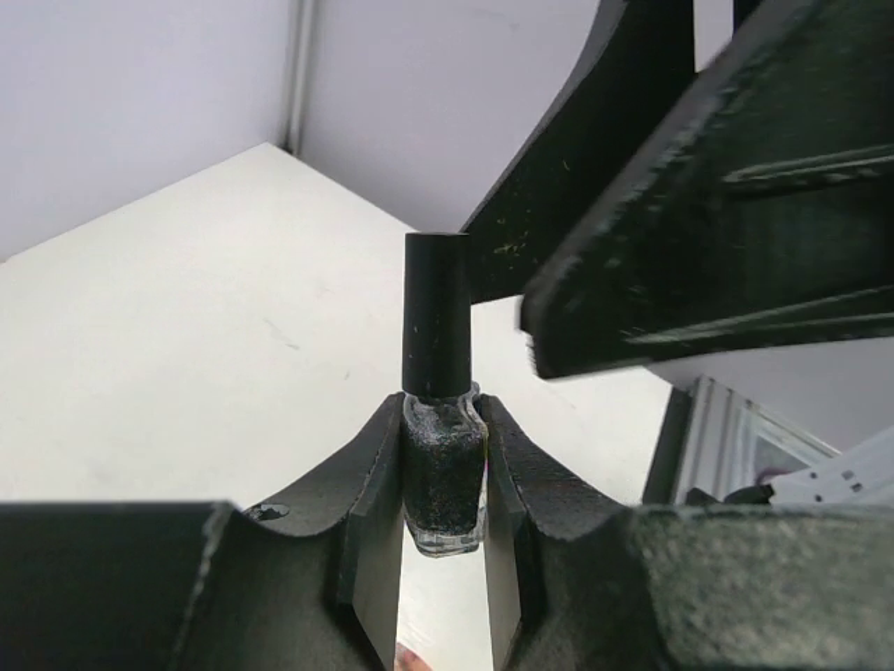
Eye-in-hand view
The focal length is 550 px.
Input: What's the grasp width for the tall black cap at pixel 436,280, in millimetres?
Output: Just about 15 mm.
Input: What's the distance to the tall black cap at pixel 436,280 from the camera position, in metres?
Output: About 0.120 m.
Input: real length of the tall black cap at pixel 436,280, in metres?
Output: close to 0.036 m
